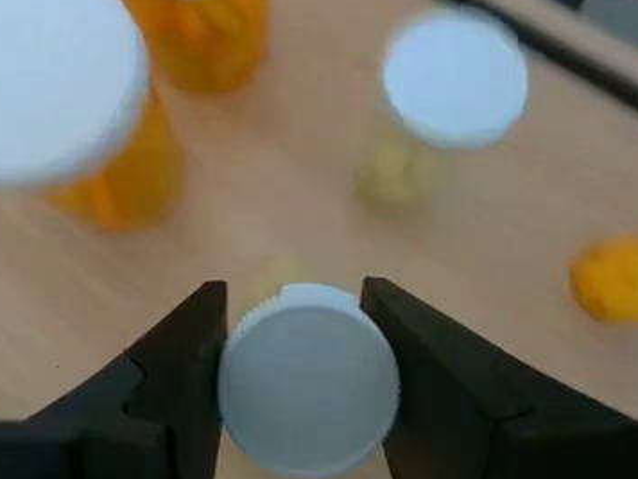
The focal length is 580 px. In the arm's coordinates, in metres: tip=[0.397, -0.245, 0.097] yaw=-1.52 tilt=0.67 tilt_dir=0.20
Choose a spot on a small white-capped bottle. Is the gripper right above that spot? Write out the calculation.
Small white-capped bottle: at (310, 377)
Spot straight below the gripper: (295, 304)
Gap right in the image ≈ 0.002 m
Gap up in the image ≈ -0.013 m
Image right, in the arm's axes = (cos(yaw), sin(yaw)) = (cos(-1.52), sin(-1.52)) = (0.051, -0.999)
Image up, in the arm's axes = (-sin(yaw), cos(yaw)) = (0.999, 0.051)
Move = gap right × image right + gap up × image up = 0.002 × (0.051, -0.999) + (-0.013) × (0.999, 0.051) = (-0.013, -0.003) m
New position = tip + move = (0.397, -0.245) + (-0.013, -0.003) = (0.384, -0.248) m
Distance to move = √((-0.013)² + (-0.003)²) = 0.013 m
Lined up (within 0.02 m)? 0.013 < 0.02, so yes
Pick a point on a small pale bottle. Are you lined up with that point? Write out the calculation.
Small pale bottle: at (445, 99)
Spot straight below the gripper: (295, 304)
Gap right in the image ≈ 0.029 m
Gap up in the image ≈ 0.036 m
Image right, in the arm's axes = (cos(yaw), sin(yaw)) = (cos(-1.52), sin(-1.52)) = (0.051, -0.999)
Image up, in the arm's axes = (-sin(yaw), cos(yaw)) = (0.999, 0.051)
Move = gap right × image right + gap up × image up = 0.029 × (0.051, -0.999) + 0.036 × (0.999, 0.051) = (0.037, -0.027) m
New position = tip + move = (0.397, -0.245) + (0.037, -0.027) = (0.434, -0.272) m
Distance to move = √(0.037² + (-0.027)²) = 0.046 m
Lined up (within 0.02 m)? 0.046 ≥ 0.02, so no
